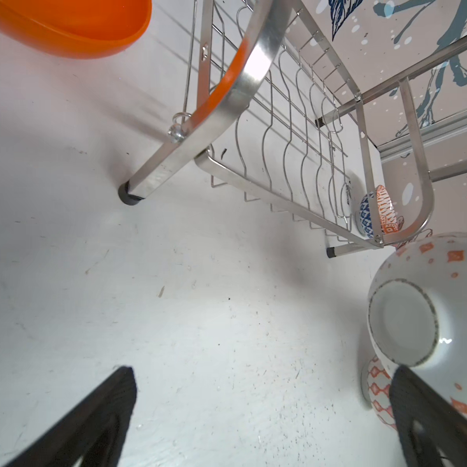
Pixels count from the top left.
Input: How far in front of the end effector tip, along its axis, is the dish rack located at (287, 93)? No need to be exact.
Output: The dish rack: 40 cm.
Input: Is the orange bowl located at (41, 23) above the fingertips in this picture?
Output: Yes.
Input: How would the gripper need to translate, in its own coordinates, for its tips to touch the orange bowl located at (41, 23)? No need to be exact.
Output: The fingertips need to go 10 cm left, 11 cm up and 9 cm forward.
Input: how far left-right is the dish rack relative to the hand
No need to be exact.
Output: It's 5 cm right.
